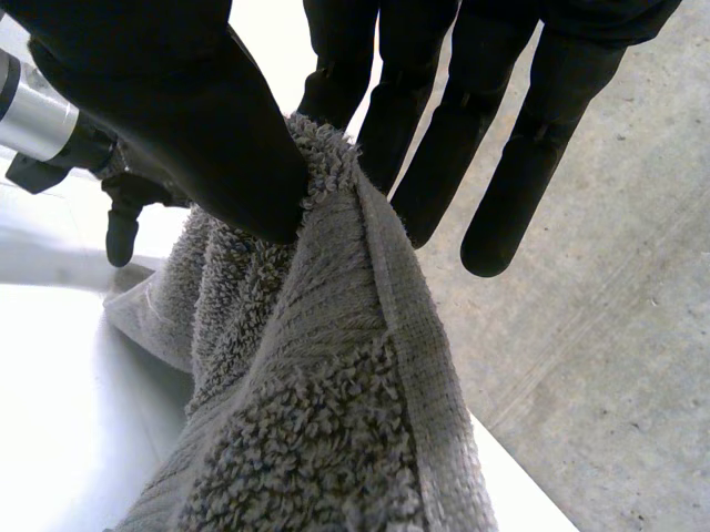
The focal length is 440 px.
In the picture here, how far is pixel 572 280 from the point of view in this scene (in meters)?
0.674

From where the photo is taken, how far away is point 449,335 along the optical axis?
0.792m

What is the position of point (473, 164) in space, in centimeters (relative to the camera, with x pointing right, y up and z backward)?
(22.6, 18.2, -80.9)

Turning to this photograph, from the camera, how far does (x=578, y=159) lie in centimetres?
69.4

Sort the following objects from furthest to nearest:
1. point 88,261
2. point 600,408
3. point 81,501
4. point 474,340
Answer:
point 474,340
point 600,408
point 88,261
point 81,501

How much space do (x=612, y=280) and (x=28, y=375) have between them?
71.2cm

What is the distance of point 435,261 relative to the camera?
83.5 cm

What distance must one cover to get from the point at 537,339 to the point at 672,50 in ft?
1.541

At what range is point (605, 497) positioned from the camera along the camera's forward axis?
1.991 feet

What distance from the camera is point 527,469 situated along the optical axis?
0.676 meters

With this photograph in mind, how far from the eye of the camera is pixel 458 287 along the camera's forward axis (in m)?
0.794

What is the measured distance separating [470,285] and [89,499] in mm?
633

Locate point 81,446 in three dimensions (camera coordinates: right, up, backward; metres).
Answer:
(-0.206, -0.141, -0.331)

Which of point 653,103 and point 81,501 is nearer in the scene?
point 81,501

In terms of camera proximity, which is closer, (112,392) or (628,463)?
(112,392)

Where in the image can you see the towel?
[321, 421]

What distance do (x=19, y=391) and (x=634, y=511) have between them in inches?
28.59

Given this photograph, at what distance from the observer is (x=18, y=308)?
408 millimetres
